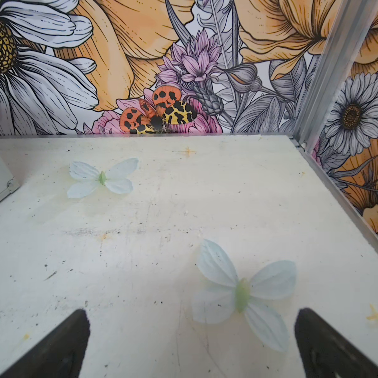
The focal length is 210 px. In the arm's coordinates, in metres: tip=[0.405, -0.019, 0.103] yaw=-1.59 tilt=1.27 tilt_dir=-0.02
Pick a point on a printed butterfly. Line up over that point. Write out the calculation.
Printed butterfly: pixel (242, 291)
Spot straight below the gripper: (187, 369)
Error right in the image ~ 0.054 m
Error up in the image ~ 0.058 m
Image right, in the arm's axes = (cos(yaw), sin(yaw)) = (cos(-1.59), sin(-1.59)) = (-0.019, -1.000)
Image up, in the arm's axes = (-sin(yaw), cos(yaw)) = (1.000, -0.019)
Move = error right * image right + error up * image up = 0.054 * (-0.019, -1.000) + 0.058 * (1.000, -0.019) = (0.057, -0.055) m
New position = tip + move = (0.405, -0.019) + (0.057, -0.055) = (0.462, -0.074) m
Length of the move = sqrt(0.057**2 + (-0.055)**2) = 0.079 m
Lined up before moving (within 0.02 m)? 0.079 >= 0.02, so no
